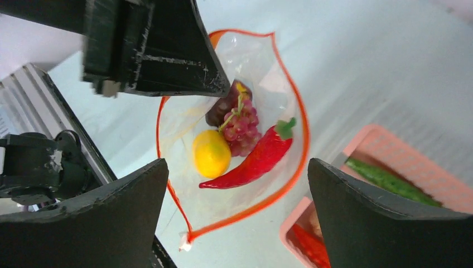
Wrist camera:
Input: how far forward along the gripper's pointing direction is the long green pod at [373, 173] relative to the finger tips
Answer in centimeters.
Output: About 10.5 centimeters
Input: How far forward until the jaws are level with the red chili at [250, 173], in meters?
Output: About 0.060 meters
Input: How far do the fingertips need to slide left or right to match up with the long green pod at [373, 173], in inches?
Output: Right 8.2 inches
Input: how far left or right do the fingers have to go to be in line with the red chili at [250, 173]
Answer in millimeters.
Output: Right 15 millimeters
